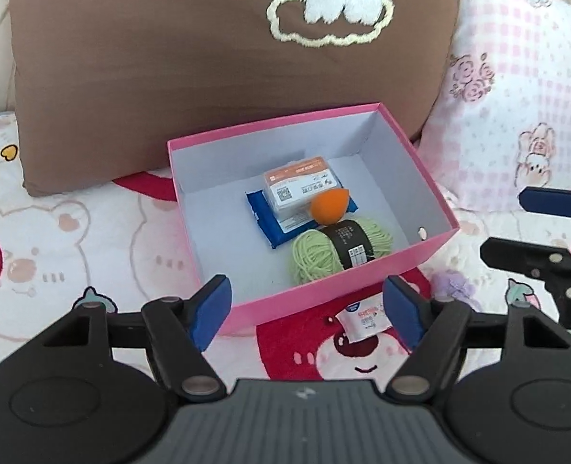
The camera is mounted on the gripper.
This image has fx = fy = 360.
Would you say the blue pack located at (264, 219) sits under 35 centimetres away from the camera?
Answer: no
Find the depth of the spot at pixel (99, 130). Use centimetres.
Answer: approx. 38.8 centimetres
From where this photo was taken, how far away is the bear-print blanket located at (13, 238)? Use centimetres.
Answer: approx. 38.9 centimetres
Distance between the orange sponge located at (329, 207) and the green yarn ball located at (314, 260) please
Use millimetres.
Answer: approx. 72 millimetres
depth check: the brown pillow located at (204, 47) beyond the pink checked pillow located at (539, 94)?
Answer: no
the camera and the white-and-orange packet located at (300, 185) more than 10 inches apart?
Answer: yes
